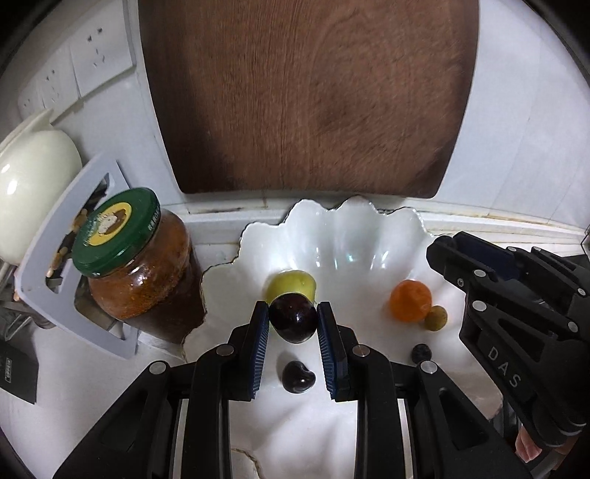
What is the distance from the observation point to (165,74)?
11.4 cm

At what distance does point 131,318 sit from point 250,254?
0.12 metres

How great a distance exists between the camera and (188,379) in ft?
0.21

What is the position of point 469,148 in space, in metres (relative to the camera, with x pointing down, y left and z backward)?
(-0.117, -0.203, -0.180)

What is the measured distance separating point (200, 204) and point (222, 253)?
0.07 metres

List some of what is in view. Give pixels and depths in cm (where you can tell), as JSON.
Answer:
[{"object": "green-lidded glass jar", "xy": [140, 265]}, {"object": "upright brown wooden cutting board", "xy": [310, 96], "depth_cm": 13.9}, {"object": "dark red glossy cherry", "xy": [294, 321], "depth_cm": 11.1}]

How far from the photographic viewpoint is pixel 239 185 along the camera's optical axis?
20.4 centimetres

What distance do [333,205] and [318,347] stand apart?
15.3 cm

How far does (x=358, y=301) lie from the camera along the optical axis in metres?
0.23

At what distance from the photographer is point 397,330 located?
0.670 ft

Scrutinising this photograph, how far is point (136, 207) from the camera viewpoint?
0.13 meters

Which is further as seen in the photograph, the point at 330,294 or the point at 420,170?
the point at 330,294

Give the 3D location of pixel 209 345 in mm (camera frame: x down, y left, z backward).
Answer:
(74, 64, -158)

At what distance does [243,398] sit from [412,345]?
0.19 m

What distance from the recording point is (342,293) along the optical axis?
0.24m

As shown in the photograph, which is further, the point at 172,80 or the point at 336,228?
the point at 336,228

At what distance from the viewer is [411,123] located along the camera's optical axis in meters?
0.14

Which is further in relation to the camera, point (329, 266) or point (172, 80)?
point (329, 266)
